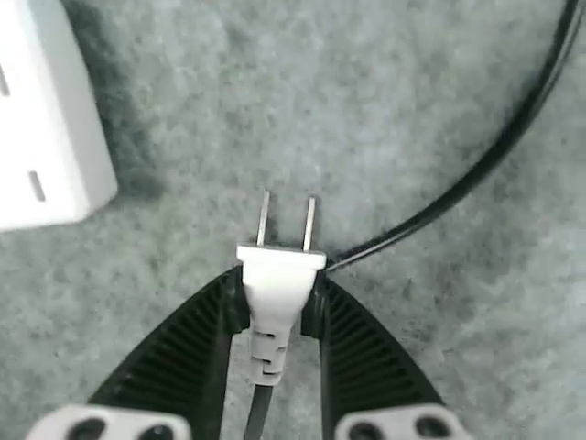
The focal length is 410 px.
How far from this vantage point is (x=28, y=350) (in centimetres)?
13.2

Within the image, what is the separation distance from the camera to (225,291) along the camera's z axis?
4.44 inches

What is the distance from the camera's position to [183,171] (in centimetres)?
11.0

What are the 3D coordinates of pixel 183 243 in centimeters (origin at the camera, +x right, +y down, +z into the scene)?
(-3.4, 0.7, 11.9)

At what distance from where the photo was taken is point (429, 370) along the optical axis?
14.3cm

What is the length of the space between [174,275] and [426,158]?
0.262ft

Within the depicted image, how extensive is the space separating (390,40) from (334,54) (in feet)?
0.045

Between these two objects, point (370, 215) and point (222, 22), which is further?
point (370, 215)

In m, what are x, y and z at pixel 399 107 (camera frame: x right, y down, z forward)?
(0.025, -0.029, 0.106)

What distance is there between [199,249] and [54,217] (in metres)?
0.039

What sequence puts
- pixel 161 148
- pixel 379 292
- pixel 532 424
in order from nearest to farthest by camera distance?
pixel 161 148, pixel 379 292, pixel 532 424

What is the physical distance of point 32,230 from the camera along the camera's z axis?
11.5 cm

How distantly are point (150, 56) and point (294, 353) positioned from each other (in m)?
0.097

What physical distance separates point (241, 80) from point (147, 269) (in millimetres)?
61

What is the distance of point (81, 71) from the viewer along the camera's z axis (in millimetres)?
91

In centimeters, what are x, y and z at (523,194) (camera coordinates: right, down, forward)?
(6.2, -0.7, 11.7)

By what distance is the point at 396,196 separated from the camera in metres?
0.116

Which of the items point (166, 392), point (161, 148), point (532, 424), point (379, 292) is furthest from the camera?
point (532, 424)

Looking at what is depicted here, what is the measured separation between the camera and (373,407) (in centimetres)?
8.1

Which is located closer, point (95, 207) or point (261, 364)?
point (95, 207)

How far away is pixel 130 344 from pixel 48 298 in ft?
0.092

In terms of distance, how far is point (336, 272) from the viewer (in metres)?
0.126

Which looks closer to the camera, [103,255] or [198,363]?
[198,363]
